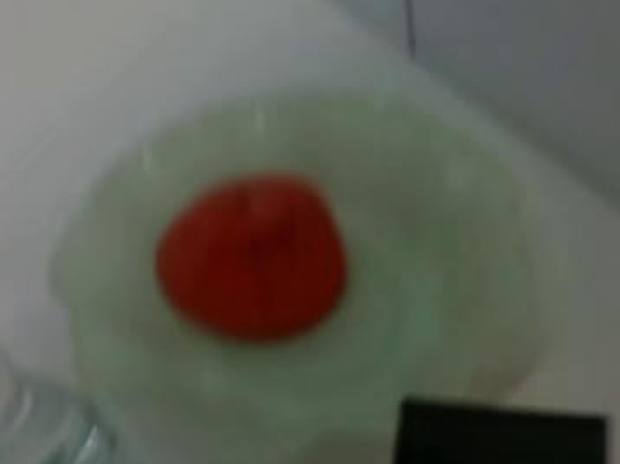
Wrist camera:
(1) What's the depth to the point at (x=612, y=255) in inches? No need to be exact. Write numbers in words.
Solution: twenty inches
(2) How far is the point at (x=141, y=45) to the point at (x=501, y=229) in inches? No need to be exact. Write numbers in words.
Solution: ten inches
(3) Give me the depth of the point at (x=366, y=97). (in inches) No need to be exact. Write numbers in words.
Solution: twenty-one inches
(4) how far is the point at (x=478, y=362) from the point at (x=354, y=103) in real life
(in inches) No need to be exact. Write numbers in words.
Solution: six inches
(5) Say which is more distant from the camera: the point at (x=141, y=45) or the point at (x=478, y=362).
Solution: the point at (x=141, y=45)
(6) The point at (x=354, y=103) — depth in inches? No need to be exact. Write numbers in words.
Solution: twenty-one inches
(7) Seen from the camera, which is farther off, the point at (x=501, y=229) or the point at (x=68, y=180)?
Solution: the point at (x=68, y=180)
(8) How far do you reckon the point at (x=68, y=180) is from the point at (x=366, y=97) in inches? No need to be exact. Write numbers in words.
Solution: seven inches
